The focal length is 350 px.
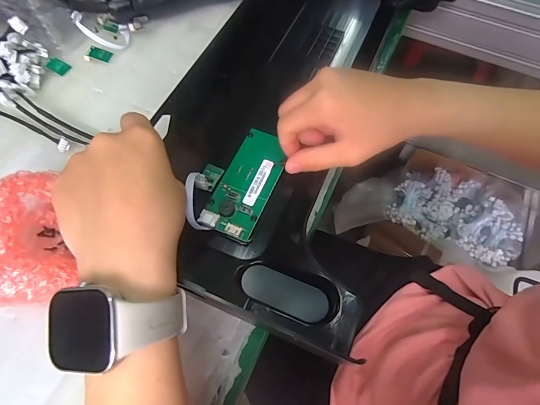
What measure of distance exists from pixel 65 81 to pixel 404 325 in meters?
0.463

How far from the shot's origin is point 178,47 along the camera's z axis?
1.339 ft

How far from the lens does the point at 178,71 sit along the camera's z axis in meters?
0.389

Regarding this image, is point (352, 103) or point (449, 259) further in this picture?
point (449, 259)

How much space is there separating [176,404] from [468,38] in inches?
23.27

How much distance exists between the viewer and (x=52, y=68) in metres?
0.383

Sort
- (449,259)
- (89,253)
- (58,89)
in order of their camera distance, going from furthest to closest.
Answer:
(449,259), (58,89), (89,253)

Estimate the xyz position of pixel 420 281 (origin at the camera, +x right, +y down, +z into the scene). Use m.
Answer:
(0.189, 0.100, 0.435)

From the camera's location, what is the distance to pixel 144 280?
178 mm

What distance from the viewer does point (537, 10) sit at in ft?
1.503

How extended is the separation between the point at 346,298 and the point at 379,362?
6.77 inches

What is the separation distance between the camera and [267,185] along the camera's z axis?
0.312 metres

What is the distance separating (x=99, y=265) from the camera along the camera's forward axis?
0.588 ft

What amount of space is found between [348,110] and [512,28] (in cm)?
39.1

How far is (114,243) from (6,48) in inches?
12.08

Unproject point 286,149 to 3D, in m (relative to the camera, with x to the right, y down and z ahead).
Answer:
(0.014, -0.047, 0.307)

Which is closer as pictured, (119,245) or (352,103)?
(119,245)

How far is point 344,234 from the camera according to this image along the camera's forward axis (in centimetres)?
100.9

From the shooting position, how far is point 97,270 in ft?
0.586

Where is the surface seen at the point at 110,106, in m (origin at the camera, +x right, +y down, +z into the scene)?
(-0.167, -0.101, 0.365)

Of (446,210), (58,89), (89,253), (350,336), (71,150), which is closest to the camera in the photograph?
(89,253)

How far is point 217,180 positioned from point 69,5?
0.257 m

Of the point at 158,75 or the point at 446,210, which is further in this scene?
the point at 446,210
